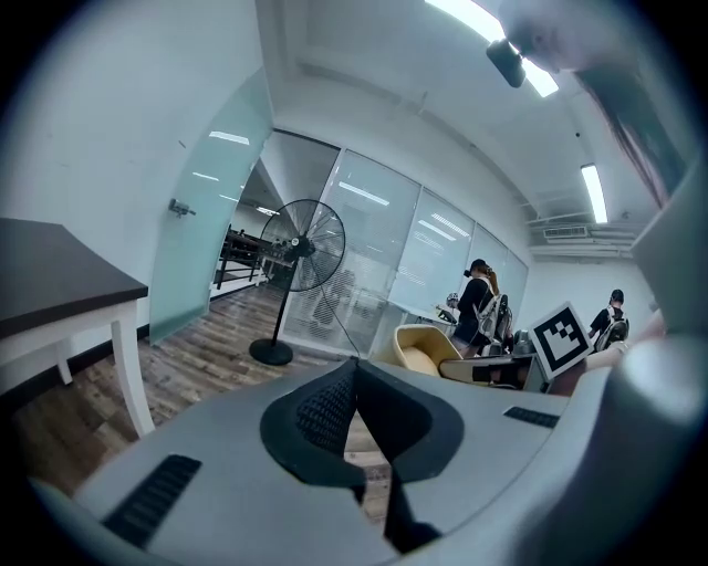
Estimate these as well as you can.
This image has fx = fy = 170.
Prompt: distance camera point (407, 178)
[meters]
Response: 2.193 m or so.

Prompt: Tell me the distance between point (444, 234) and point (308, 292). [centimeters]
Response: Straight line: 220.8 cm.

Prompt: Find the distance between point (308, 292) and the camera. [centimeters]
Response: It's about 203.0 cm away.

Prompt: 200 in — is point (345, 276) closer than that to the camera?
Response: yes

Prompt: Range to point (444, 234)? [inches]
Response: Approximately 95.3 in.

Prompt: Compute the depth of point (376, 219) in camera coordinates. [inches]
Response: Close to 84.3 in.

